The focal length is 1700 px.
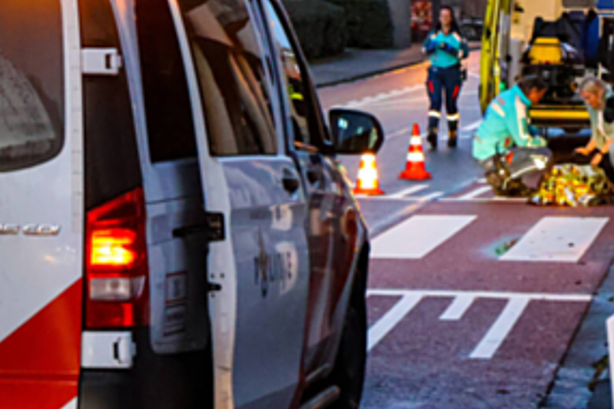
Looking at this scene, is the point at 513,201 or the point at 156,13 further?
the point at 513,201

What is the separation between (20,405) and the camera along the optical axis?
15.2ft

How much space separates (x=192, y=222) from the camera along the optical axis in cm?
493

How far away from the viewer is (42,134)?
463 centimetres

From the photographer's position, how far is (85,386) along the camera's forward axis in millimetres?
4626

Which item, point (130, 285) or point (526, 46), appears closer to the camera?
point (130, 285)

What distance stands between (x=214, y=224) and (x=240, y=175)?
13.6 inches

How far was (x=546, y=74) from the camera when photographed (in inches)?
812

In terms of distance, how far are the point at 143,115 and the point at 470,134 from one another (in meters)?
21.2

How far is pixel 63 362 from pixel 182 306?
0.38m

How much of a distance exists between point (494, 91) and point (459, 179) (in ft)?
8.55

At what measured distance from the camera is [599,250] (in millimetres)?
12835

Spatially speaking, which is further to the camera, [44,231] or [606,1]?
[606,1]

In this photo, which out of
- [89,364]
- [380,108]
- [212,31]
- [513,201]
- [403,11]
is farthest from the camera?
[403,11]

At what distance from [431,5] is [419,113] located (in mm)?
42859

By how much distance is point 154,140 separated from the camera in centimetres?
479

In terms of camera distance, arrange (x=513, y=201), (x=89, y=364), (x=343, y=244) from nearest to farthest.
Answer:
(x=89, y=364), (x=343, y=244), (x=513, y=201)

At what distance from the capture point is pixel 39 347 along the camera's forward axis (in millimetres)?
4642

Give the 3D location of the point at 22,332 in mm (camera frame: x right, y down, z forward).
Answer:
(-750, 338, 4645)

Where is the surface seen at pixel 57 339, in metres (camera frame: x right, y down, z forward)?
(-0.66, 0.36, 4.63)

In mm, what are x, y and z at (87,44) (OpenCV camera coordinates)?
(-585, -431, 4630)

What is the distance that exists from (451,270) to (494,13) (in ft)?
31.3

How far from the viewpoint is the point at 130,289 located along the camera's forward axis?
464 cm
